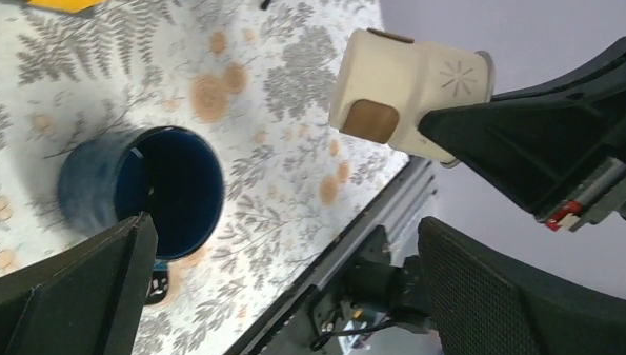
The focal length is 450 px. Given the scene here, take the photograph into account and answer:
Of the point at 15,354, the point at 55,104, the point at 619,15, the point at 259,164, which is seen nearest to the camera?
the point at 15,354

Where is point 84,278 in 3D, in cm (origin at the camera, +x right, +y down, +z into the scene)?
(-5.0, 2.2, 9.6)

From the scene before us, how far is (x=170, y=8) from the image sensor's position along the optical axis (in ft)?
1.256

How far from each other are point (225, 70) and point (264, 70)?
2.23 inches

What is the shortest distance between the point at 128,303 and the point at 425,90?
7.88 inches

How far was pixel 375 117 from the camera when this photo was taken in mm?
274

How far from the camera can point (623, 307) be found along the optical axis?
77 mm

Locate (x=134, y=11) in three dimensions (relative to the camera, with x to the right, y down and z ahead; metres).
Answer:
(-0.145, -0.135, 0.355)

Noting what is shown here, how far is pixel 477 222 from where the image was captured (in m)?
0.860

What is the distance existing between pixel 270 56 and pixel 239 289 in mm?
249

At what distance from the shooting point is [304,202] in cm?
54.6

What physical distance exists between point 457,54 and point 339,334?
0.425 meters

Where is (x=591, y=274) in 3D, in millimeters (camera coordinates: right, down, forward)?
(469, 163, 786)

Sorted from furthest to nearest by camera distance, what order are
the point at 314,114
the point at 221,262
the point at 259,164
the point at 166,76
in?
the point at 314,114 → the point at 259,164 → the point at 221,262 → the point at 166,76

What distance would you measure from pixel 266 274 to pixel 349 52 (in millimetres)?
298

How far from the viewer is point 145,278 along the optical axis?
139 millimetres

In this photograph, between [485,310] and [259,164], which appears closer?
[485,310]

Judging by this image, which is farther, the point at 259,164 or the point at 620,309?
the point at 259,164

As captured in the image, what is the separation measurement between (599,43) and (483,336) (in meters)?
0.664

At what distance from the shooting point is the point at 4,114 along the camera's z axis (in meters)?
0.283

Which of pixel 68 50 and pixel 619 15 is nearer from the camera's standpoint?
pixel 68 50

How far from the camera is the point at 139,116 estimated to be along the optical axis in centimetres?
36.3

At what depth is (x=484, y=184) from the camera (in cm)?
81.8
